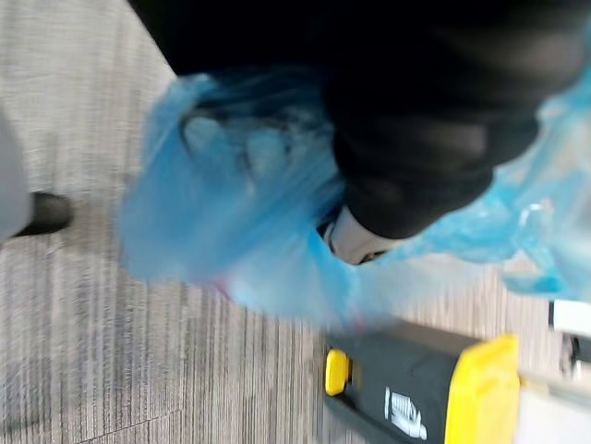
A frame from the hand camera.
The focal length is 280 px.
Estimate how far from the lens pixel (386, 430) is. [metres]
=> 0.635 m
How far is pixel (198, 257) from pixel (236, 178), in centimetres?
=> 5.0 cm
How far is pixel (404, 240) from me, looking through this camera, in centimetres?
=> 8.3 cm
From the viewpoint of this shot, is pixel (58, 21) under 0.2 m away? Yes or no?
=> no
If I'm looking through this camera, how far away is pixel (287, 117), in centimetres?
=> 8.5 cm
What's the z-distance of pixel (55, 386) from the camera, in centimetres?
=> 48.0 cm
